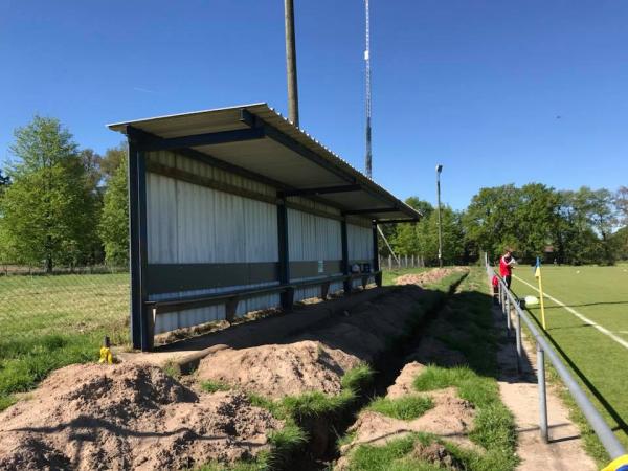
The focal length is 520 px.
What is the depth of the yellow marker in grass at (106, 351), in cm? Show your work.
Edge pixels: (107, 336), (105, 363)
True size: about 33.1 cm
Size in the image = sqrt((107 - 105)^2 + (363 - 336)^2) = 27 px
Depth = focal length * true size / size in the image = 520 * 33.1 / 27 = 637.5 cm
